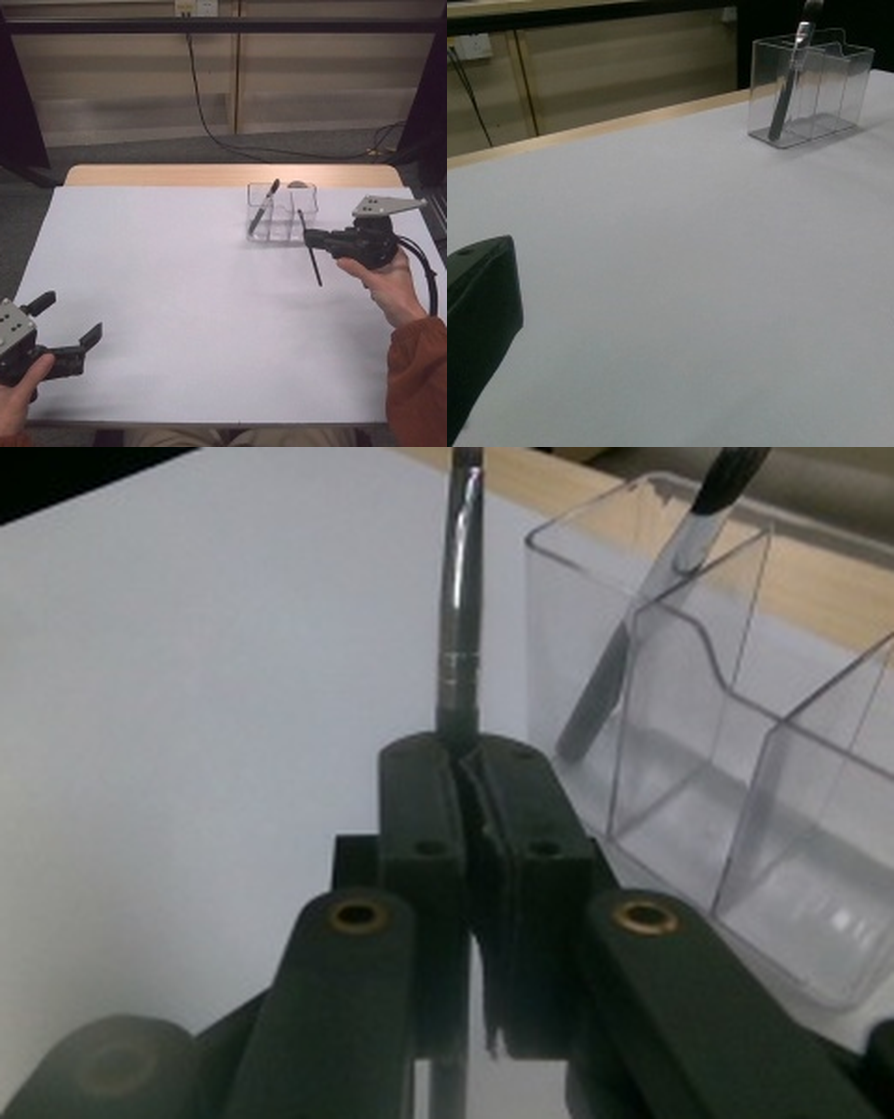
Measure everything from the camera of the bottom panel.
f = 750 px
What's the range from the camera to the point at (693, 883) (centimeters)?
=> 23.5 centimeters
What is the distance between the camera and the point at (251, 1100) (centimeters)?
=> 4.8 centimeters
Along the viewing direction, how far away is the point at (686, 657) (centimeters)?
=> 18.7 centimeters
Tell me the distance between the point at (251, 1100) and the point at (693, 883). Give it in centimeters.
=> 20.8 centimeters
please estimate depth for the point at (642, 982)
Give it in centimeters.
=> 5.9 centimeters
the depth at the point at (216, 520) (centimeters)?
=> 45.8 centimeters
